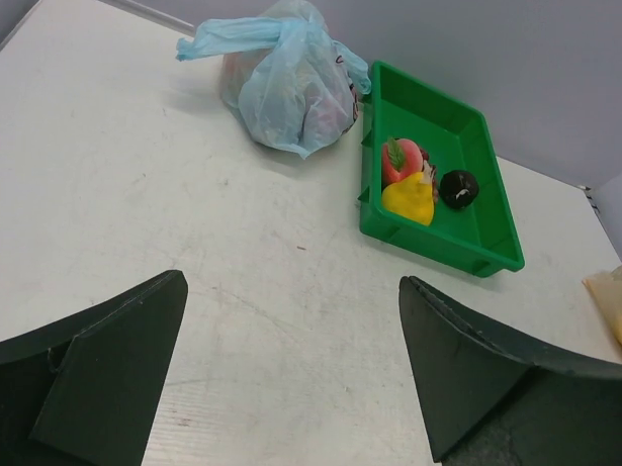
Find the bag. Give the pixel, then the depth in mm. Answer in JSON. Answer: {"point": [291, 91], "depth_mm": 502}
